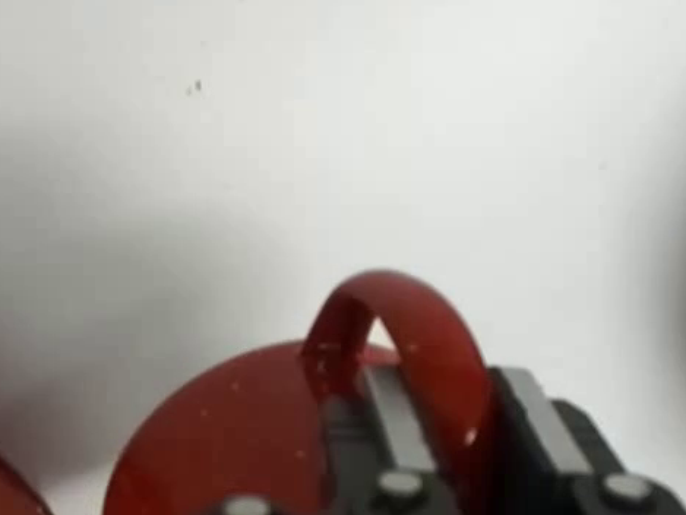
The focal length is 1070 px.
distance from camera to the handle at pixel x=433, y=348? 16.1 centimetres
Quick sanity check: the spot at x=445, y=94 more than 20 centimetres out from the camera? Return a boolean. True
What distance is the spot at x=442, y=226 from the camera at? 28.2 centimetres
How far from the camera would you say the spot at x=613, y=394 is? 33.5 centimetres
